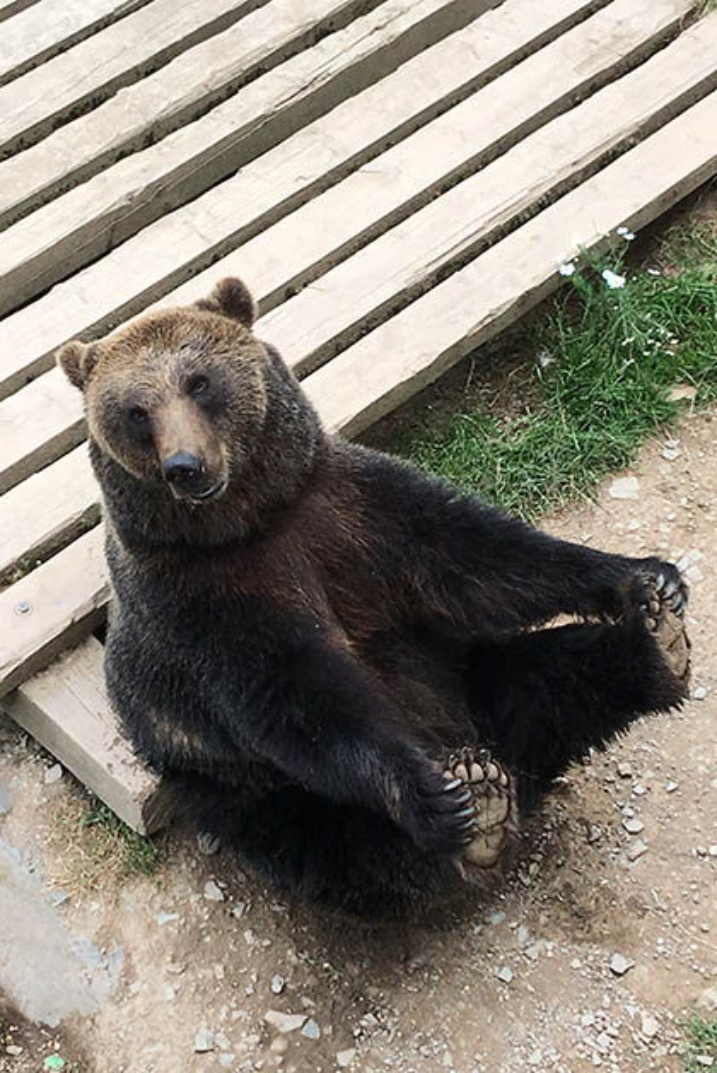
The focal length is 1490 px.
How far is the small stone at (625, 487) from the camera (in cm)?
522.7
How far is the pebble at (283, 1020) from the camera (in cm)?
406.6
